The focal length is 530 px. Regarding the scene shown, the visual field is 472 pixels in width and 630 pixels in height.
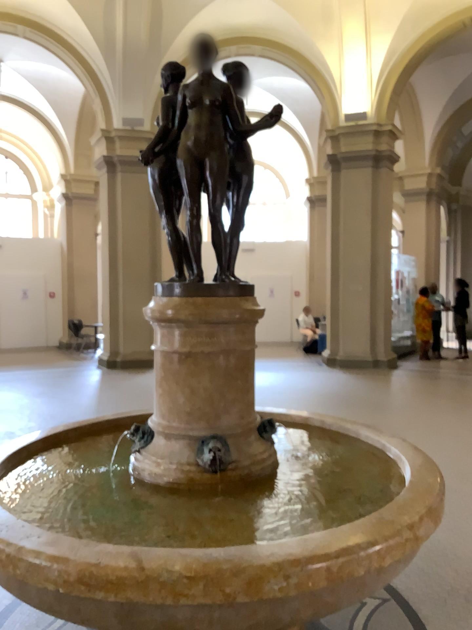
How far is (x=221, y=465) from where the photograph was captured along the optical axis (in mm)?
2088

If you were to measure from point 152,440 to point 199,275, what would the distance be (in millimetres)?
724

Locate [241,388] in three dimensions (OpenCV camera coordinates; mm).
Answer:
(16, 316, 2205)

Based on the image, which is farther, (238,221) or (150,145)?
(238,221)

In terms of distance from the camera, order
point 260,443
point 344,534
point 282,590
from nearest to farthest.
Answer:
point 282,590
point 344,534
point 260,443

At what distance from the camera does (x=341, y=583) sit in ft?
5.06

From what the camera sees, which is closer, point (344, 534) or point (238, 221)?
point (344, 534)

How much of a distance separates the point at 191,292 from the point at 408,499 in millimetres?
1107

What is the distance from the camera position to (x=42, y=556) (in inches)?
57.4

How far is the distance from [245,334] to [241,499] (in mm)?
679

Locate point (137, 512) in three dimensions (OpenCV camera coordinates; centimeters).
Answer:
(-39, 78, 208)

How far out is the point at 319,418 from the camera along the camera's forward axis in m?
3.00

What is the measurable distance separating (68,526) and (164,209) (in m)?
1.32

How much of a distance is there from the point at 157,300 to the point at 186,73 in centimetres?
99

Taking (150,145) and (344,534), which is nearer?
(344,534)

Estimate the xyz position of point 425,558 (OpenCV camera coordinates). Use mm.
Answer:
(1058, 1378, 2965)

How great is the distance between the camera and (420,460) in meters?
2.18

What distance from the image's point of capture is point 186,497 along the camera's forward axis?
2150 mm

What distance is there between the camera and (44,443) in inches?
102

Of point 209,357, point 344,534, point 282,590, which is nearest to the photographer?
point 282,590

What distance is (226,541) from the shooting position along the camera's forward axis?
1.96 m

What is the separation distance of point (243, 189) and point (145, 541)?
4.85ft

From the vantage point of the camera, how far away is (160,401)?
2.19 metres
